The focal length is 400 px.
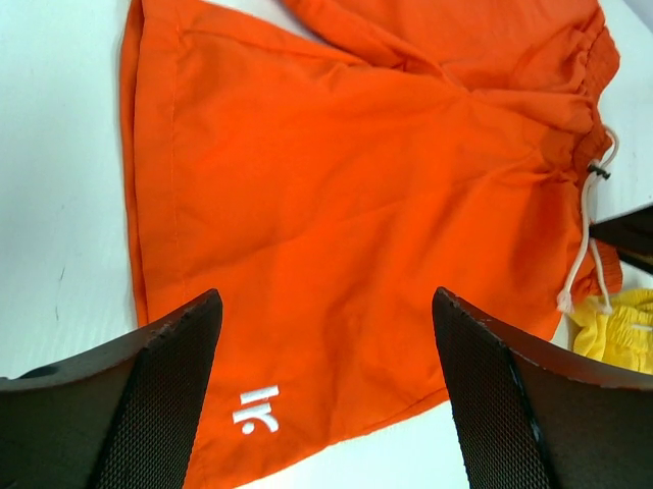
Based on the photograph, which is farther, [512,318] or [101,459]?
[512,318]

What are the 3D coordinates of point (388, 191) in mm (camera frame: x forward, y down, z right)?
(306, -43, 47)

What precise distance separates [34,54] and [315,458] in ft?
0.954

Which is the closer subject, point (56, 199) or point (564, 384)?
point (564, 384)

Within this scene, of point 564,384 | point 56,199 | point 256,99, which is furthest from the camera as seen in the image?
point 256,99

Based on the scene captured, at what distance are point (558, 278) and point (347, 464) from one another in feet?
0.907

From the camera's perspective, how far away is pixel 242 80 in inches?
9.91

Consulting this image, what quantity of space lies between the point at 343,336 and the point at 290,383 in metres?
0.048

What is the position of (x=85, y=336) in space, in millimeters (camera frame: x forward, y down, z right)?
(205, 48, -126)

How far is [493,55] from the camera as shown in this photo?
1.263 feet

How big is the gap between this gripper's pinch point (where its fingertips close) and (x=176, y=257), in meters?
0.118

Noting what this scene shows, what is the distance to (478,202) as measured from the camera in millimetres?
357

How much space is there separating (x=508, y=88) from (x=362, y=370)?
316mm

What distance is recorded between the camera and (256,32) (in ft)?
0.840

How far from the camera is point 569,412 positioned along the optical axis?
63 millimetres

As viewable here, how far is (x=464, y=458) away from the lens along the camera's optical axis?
0.114 m

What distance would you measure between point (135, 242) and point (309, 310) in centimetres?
11.6

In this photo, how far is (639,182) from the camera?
57.3cm

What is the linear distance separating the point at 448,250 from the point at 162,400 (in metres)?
0.284

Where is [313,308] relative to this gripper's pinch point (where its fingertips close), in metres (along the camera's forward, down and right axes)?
(0.121, 0.025, -0.007)

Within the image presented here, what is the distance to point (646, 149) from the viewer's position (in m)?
0.593

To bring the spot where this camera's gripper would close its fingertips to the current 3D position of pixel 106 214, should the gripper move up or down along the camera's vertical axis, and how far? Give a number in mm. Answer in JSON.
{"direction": "up", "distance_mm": 35}

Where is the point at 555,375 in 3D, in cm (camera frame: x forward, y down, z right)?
(6.8, 2.3, 4.0)

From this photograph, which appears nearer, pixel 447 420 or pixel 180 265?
pixel 180 265

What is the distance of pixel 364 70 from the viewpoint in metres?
0.290

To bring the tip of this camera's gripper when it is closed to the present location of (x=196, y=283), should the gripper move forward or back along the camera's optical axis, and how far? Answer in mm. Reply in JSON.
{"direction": "forward", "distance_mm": 85}

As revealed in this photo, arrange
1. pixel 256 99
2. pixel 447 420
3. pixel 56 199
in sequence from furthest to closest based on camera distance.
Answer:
pixel 447 420 → pixel 256 99 → pixel 56 199
